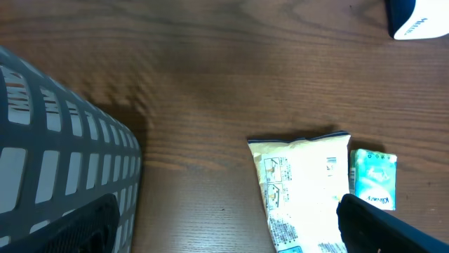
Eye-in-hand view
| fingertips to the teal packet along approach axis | 17.5 centimetres |
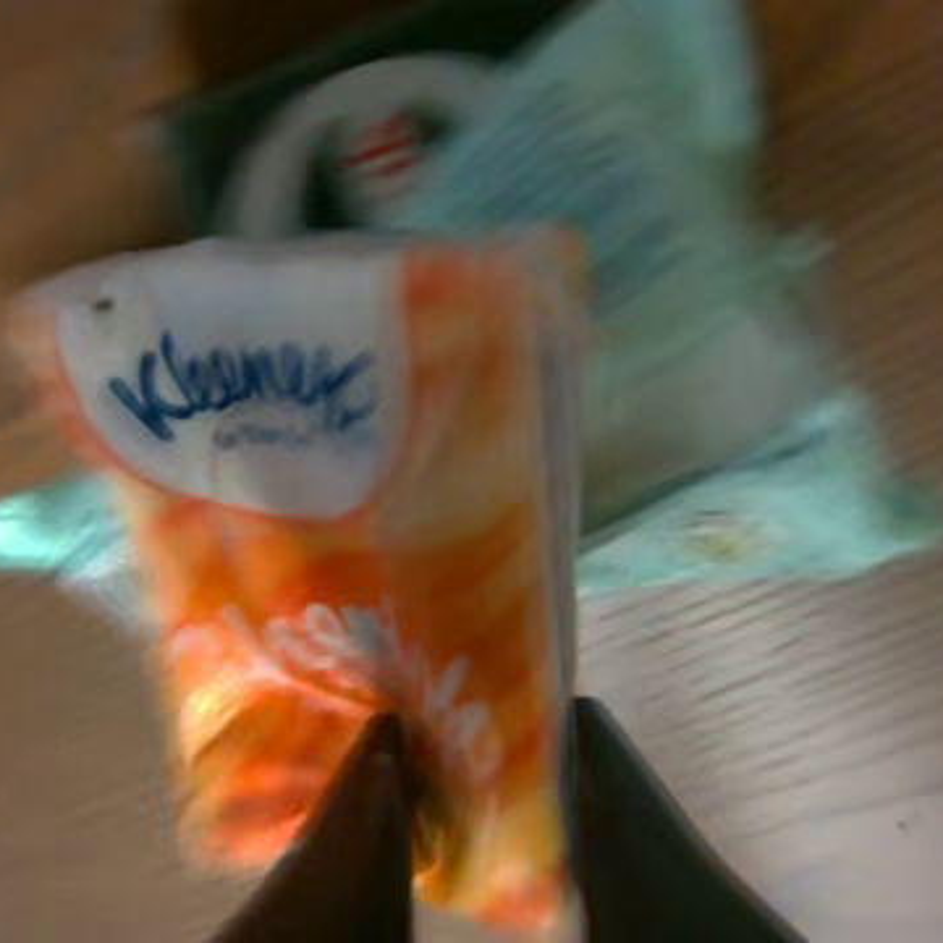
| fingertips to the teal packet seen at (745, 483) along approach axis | 3.3 centimetres |
